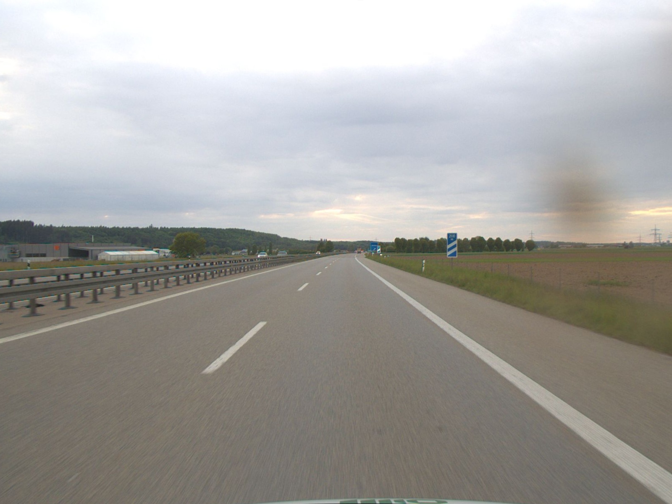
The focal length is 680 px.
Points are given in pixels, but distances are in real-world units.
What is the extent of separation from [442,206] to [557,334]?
31.0 meters

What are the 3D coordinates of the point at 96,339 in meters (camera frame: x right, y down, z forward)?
(-4.15, 1.44, 11.91)

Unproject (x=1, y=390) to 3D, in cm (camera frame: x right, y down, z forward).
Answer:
(-365, 145, 755)

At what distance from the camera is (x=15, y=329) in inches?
524

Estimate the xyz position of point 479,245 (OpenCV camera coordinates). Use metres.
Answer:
(9.19, -0.37, 43.19)

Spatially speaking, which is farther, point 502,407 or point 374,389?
point 374,389

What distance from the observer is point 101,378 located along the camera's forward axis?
26.9 feet

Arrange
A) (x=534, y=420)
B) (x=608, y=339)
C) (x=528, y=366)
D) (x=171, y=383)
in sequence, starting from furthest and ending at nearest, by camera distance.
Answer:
(x=608, y=339)
(x=528, y=366)
(x=171, y=383)
(x=534, y=420)

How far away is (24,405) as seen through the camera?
685 cm

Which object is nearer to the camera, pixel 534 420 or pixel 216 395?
pixel 534 420

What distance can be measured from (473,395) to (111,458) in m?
3.87

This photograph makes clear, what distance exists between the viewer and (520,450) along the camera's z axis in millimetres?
5504

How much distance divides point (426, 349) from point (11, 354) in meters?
6.27

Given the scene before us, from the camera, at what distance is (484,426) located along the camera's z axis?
6101 mm

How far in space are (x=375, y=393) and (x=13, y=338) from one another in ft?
24.6

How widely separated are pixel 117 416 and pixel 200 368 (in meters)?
2.66

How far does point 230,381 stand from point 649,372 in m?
5.42

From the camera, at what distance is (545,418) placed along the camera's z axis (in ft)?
20.6

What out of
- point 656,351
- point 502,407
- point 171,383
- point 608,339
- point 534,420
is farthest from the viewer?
point 608,339

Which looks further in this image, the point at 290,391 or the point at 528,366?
the point at 528,366

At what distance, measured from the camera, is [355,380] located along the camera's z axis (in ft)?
27.1

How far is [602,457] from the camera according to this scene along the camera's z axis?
5109 mm

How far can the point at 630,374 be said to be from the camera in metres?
8.61
